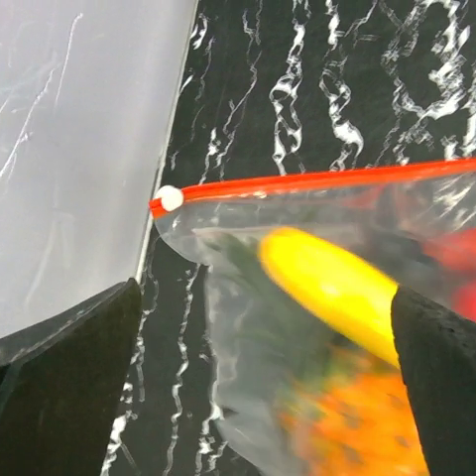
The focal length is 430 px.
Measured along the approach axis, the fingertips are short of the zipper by 19.6 cm.
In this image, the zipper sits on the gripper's right.
